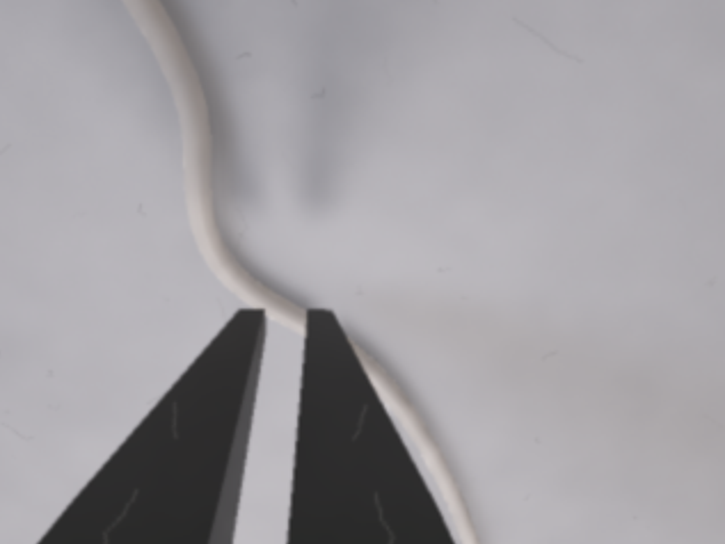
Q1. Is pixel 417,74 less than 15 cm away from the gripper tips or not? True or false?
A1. True

